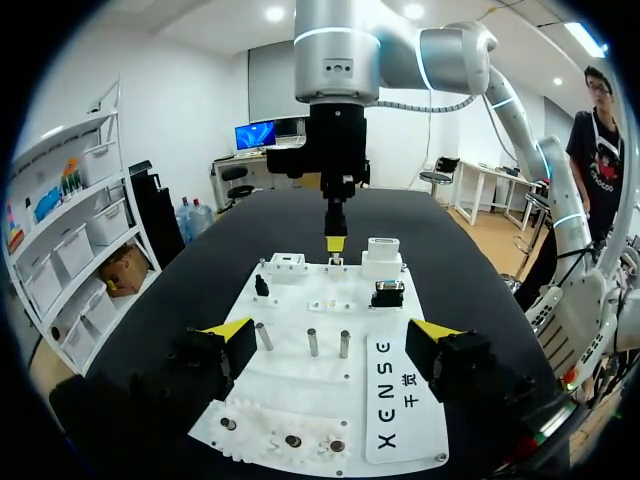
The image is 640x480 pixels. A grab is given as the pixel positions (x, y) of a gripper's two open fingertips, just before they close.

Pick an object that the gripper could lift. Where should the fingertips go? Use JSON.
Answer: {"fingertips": [[267, 262], [316, 265]]}

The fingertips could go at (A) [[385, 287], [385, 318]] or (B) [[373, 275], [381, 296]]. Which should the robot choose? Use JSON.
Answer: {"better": "A", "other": "finger_hits_object"}

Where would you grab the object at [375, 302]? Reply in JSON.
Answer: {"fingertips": [[360, 290], [415, 314]]}

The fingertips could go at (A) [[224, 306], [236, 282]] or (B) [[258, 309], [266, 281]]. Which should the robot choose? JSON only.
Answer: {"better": "B", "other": "misses"}

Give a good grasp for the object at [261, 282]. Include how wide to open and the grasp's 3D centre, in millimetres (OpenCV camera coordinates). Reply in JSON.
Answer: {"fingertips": [[249, 296], [278, 293]], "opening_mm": 40, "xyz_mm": [-88, 67, 265]}

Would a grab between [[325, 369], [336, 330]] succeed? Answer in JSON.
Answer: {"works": true}

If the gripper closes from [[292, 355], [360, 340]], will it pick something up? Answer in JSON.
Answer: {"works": true}

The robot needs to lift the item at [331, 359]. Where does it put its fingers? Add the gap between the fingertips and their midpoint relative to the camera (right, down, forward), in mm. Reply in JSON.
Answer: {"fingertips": [[300, 358], [356, 346]], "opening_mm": 56, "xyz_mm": [-1, 105, 186]}

